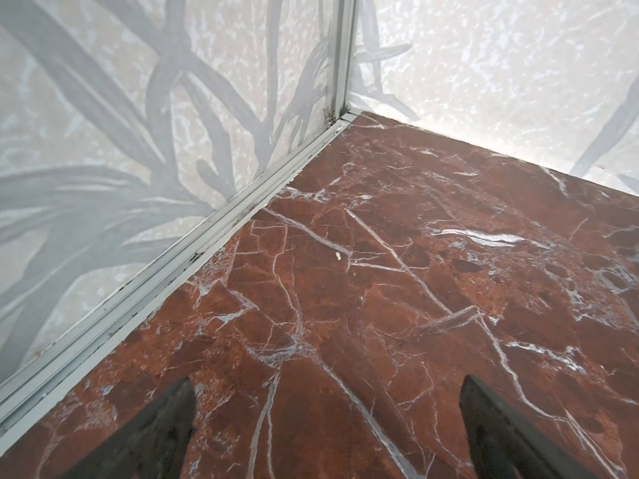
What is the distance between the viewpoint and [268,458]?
15.5 centimetres

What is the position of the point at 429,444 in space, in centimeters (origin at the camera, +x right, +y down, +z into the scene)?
(6.7, 11.6, 16.1)

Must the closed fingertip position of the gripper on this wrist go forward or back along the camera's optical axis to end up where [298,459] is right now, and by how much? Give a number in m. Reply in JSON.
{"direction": "forward", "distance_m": 0.061}

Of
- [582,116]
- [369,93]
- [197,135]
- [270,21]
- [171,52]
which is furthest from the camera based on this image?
[369,93]

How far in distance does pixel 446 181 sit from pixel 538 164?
191 mm

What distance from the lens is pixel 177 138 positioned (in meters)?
0.272

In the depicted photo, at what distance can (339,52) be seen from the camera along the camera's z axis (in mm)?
430

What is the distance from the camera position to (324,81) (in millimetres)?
458

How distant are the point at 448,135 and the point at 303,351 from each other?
418mm

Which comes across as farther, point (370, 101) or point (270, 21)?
point (370, 101)

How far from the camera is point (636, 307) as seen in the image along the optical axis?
0.749 ft

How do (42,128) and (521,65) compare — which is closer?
(42,128)

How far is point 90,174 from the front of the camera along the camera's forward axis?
0.722 feet

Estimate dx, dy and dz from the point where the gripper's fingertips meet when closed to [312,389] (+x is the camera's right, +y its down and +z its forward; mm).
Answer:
(-6, 42, 84)

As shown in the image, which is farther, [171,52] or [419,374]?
[171,52]

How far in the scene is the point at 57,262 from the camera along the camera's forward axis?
8.76 inches

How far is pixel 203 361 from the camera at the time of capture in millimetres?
187

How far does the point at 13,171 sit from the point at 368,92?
17.95 inches

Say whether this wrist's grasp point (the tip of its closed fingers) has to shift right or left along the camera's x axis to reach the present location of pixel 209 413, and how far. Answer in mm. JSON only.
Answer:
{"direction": "left", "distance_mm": 69}

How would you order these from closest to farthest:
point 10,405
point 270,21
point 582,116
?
1. point 10,405
2. point 270,21
3. point 582,116

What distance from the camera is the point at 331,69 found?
449 millimetres

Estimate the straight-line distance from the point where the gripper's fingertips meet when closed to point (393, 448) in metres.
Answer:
0.102

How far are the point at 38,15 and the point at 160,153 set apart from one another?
109 mm

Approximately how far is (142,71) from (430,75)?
0.385 metres

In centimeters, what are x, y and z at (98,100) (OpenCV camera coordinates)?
(-16.5, -9.7, 20.6)

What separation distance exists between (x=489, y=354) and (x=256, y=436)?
0.171 metres

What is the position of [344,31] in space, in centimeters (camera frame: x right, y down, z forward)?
(4.0, -29.6, 40.6)
